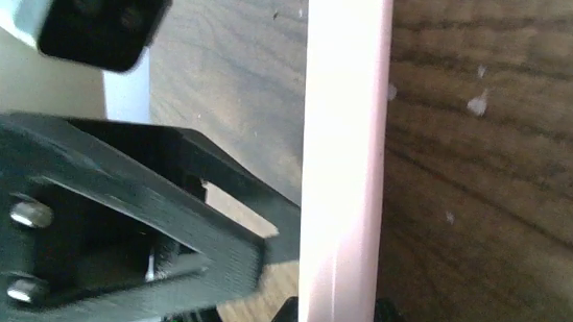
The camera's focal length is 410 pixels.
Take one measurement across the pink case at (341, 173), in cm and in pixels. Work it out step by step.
Actual span ≈ 1.2 cm
Edges: (302, 173), (382, 175)
Span in pixels = sqrt((382 - 302)^2 + (175 - 173)^2) = 80 px
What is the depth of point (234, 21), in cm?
23.5
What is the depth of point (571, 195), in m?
0.081
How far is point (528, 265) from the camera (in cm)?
9.0
